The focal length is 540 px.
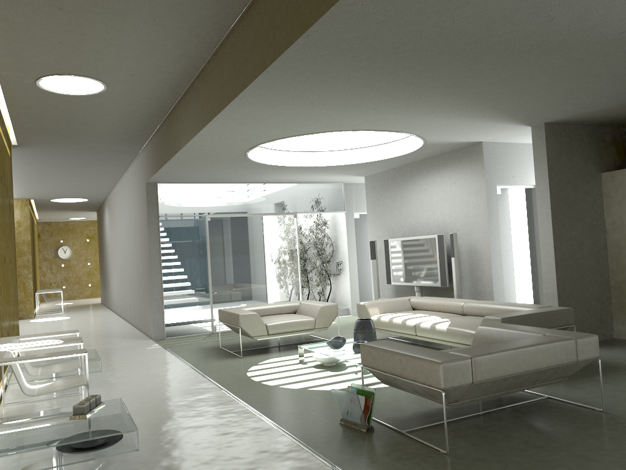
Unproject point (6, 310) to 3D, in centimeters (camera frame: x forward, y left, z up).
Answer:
(652, 369, -91)

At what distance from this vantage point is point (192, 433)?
412 cm

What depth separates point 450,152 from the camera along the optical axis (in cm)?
808

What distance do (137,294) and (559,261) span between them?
780cm

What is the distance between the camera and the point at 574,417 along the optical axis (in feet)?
12.9

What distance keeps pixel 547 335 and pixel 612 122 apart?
3.87 m

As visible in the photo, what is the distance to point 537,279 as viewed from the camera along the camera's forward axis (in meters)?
8.00

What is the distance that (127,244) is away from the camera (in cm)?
1199

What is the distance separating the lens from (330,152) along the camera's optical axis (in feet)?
28.6

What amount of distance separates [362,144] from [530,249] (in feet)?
9.77

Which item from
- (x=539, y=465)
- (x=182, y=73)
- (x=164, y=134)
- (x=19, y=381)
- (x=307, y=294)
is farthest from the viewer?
(x=307, y=294)

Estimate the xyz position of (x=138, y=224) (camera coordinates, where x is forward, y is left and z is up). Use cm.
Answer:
(1035, 333, 19)

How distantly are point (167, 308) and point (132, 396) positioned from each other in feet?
13.4

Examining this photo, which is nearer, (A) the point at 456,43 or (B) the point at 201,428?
(A) the point at 456,43

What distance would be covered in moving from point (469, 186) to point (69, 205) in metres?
13.7

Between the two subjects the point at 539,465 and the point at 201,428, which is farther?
the point at 201,428

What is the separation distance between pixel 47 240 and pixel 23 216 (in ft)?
26.1

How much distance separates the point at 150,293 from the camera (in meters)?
9.37

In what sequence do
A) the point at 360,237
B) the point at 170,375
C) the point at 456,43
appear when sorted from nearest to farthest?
the point at 456,43 → the point at 170,375 → the point at 360,237

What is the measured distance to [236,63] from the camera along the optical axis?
467 cm

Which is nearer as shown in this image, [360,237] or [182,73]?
[182,73]

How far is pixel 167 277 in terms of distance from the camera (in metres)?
9.43

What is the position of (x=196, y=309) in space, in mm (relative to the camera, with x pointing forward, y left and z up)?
(9621, 2067, -1329)
